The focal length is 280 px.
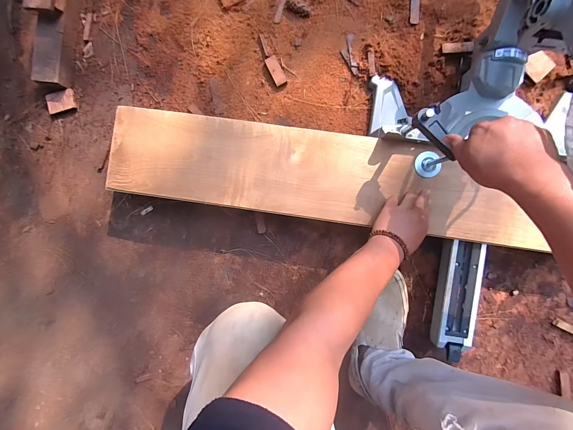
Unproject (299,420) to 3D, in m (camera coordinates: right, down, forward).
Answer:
(0.010, 0.157, 0.212)

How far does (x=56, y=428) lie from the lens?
0.703 m

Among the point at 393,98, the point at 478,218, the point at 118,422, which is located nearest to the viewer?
the point at 478,218

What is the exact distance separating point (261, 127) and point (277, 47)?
234 millimetres

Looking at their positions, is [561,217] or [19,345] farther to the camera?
[19,345]

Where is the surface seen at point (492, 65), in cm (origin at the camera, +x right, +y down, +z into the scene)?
(39.0, -28.2, 52.5)

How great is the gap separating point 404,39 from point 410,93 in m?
0.128

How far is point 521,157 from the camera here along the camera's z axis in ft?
1.010

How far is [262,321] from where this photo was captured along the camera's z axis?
1.223ft

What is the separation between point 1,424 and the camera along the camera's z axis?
2.411 feet

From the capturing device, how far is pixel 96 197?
0.687m

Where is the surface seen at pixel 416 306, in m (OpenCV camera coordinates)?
(0.293, 0.207, 0.626)

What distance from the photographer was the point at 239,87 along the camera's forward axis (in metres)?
0.661

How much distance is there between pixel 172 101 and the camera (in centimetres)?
67.5

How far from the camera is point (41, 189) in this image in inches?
27.72

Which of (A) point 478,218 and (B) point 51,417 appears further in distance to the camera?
(B) point 51,417

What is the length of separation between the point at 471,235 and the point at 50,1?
1056 millimetres

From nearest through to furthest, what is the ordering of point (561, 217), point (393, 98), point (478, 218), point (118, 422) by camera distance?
point (561, 217)
point (478, 218)
point (393, 98)
point (118, 422)

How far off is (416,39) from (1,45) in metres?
1.062

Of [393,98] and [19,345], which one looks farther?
[19,345]

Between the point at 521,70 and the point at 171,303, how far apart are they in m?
0.872

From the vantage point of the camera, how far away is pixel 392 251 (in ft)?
1.410

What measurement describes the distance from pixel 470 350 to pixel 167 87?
0.944 metres
